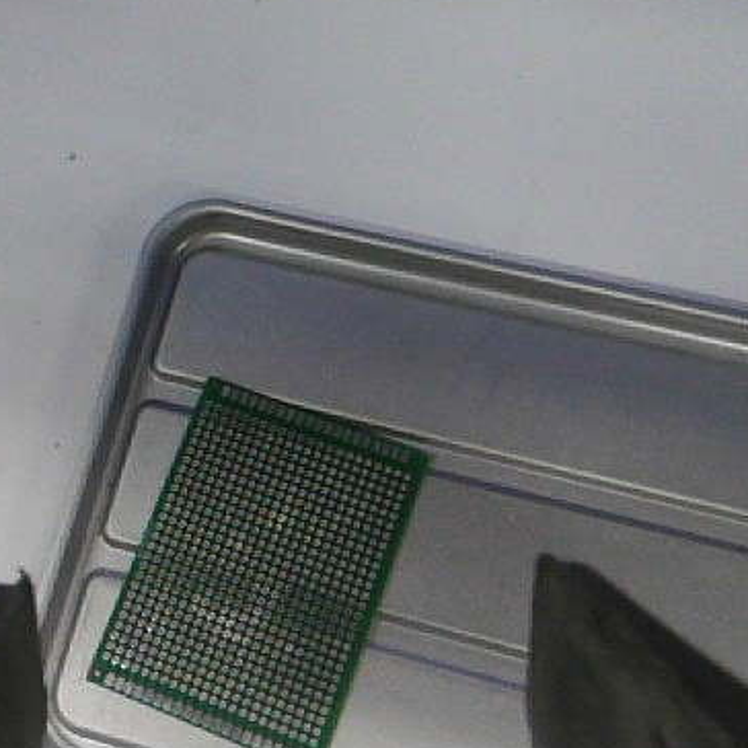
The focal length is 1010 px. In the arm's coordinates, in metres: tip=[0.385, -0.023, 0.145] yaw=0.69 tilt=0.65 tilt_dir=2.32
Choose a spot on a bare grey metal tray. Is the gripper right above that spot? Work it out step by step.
Bare grey metal tray: at (720, 457)
Spot straight below the gripper: (318, 660)
Gap right in the picture ≈ 0.099 m
Gap up in the picture ≈ 0.046 m
Picture right, in the arm's axes = (cos(yaw), sin(yaw)) = (cos(0.69), sin(0.69)) = (0.771, 0.637)
Picture up, in the arm's axes = (-sin(yaw), cos(yaw)) = (-0.637, 0.771)
Move = gap right × picture right + gap up × picture up = 0.099 × (0.771, 0.637) + 0.046 × (-0.637, 0.771) = (0.047, 0.099) m
Goal = tip + move = (0.385, -0.023) + (0.047, 0.099) = (0.432, 0.076) m
Length of the move = √(0.047² + 0.099²) = 0.110 m
Lined up (within 0.02 m)? 0.110 ≥ 0.02, so no
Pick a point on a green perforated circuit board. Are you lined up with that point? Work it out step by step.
Green perforated circuit board: at (255, 582)
Spot straight below the gripper: (318, 660)
Gap right in the picture ≈ -0.015 m
Gap up in the picture ≈ 0.018 m
Picture right, in the arm's axes = (cos(yaw), sin(yaw)) = (cos(0.69), sin(0.69)) = (0.771, 0.637)
Picture up, in the arm's axes = (-sin(yaw), cos(yaw)) = (-0.637, 0.771)
Move = gap right × picture right + gap up × picture up = -0.015 × (0.771, 0.637) + 0.018 × (-0.637, 0.771) = (-0.023, 0.004) m
Goal = tip + move = (0.385, -0.023) + (-0.023, 0.004) = (0.362, -0.019) m
Length of the move = √((-0.023)² + 0.004²) = 0.023 m
Lined up (within 0.02 m)? 0.023 ≥ 0.02, so no
